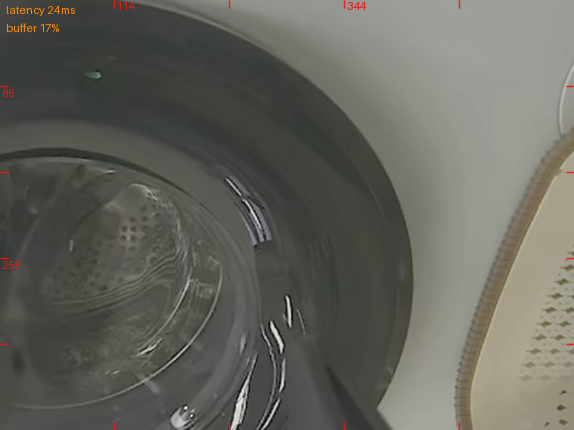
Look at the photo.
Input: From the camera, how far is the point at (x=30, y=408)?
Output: roughly 52.1 centimeters
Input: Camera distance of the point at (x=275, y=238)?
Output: roughly 44.4 centimeters
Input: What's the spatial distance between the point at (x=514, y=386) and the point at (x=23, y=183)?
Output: roughly 40.3 centimeters
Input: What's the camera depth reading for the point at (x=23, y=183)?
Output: roughly 43.0 centimeters
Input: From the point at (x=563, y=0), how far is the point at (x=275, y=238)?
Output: roughly 22.3 centimeters
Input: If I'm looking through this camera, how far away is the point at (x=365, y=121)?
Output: roughly 45.8 centimeters
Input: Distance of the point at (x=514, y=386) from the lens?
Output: roughly 58.1 centimeters
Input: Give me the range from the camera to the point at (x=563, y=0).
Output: roughly 46.5 centimeters
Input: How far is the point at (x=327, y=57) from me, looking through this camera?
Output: roughly 42.9 centimeters
